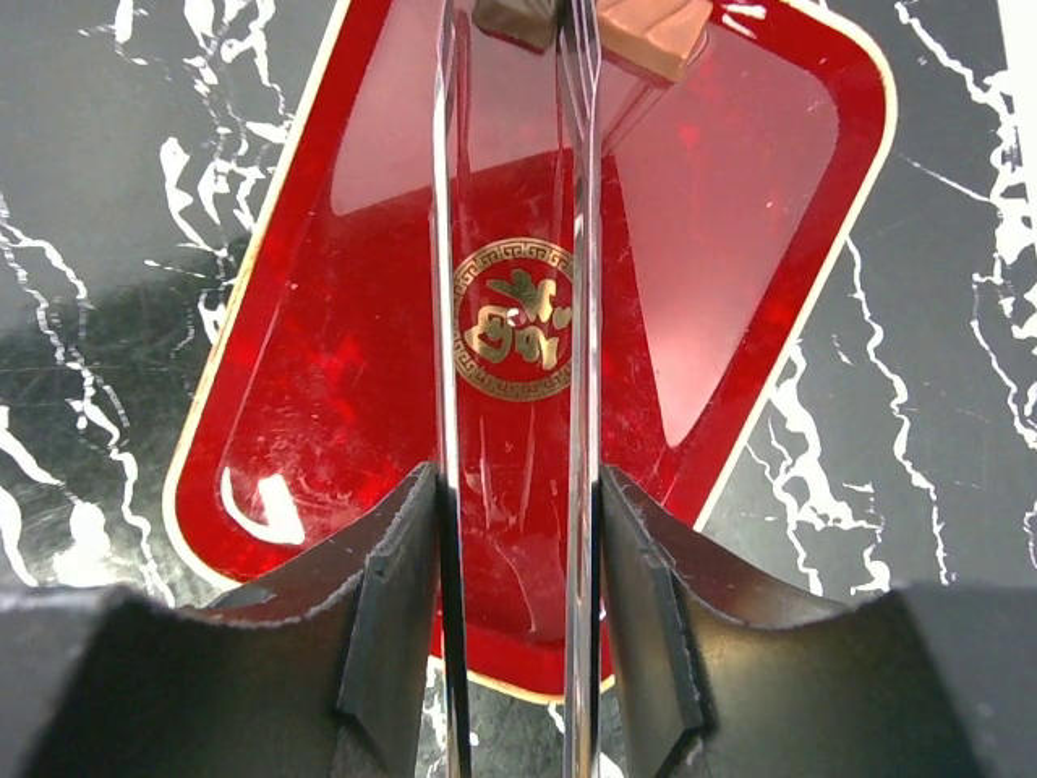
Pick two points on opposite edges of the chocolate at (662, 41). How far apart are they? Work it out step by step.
Real size ≈ 2.9 cm
Edges: (601, 41), (697, 41)
Size in pixels = 697 - 601 = 96 px
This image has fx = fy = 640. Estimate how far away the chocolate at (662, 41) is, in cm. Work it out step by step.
Distance from the camera = focal length * real size / size in pixels = 640 * 2.9 / 96 = 19.3 cm
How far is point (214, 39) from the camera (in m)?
0.199
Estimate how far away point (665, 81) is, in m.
0.205
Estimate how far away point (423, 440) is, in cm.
22.3
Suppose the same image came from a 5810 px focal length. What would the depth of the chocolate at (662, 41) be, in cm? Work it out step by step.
Distance from the camera = focal length * real size / size in pixels = 5810 * 2.9 / 96 = 175.5 cm
